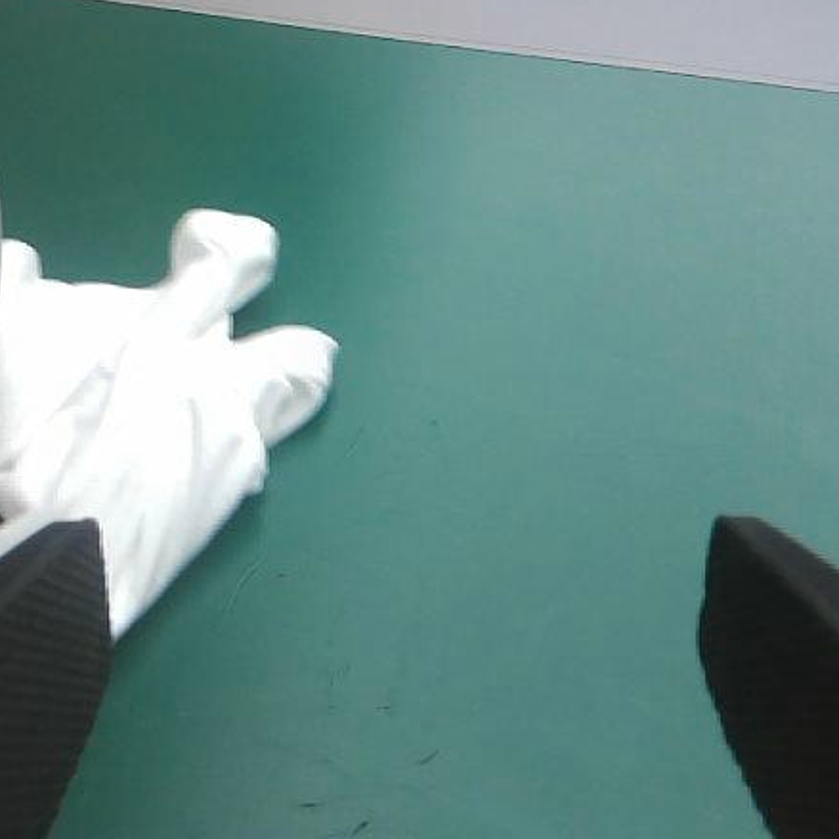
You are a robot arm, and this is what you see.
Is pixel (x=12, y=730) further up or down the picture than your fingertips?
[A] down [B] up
A
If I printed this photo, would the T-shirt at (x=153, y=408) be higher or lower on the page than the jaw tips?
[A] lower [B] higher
B
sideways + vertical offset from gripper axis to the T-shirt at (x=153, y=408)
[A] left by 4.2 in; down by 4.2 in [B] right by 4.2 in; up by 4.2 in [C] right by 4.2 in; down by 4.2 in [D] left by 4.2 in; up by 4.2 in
A
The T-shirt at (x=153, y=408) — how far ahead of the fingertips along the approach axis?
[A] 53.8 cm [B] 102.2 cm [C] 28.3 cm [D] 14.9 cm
C
